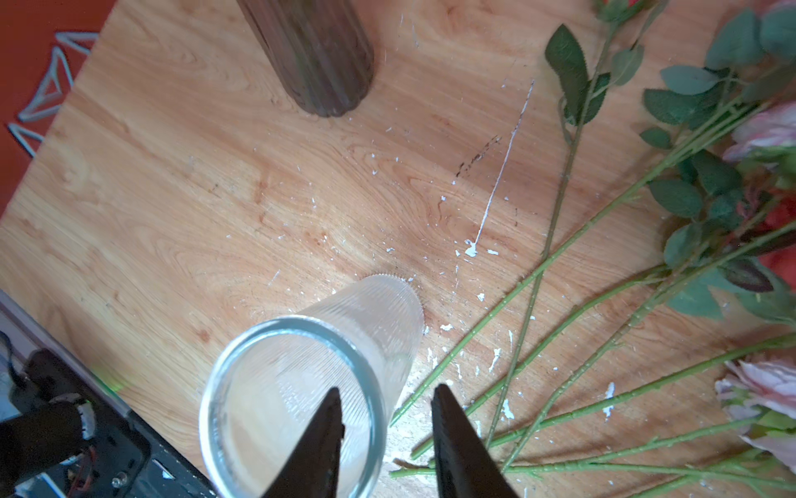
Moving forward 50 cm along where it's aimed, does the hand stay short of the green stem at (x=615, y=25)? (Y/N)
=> N
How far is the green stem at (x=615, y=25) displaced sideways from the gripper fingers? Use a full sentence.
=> The TCP must translate sideways to align with the green stem at (x=615, y=25), by 22.0 cm to the right.
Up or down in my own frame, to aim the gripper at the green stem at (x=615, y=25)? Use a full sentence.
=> In the end effector's frame, pointing straight at the green stem at (x=615, y=25) requires the gripper to move up.
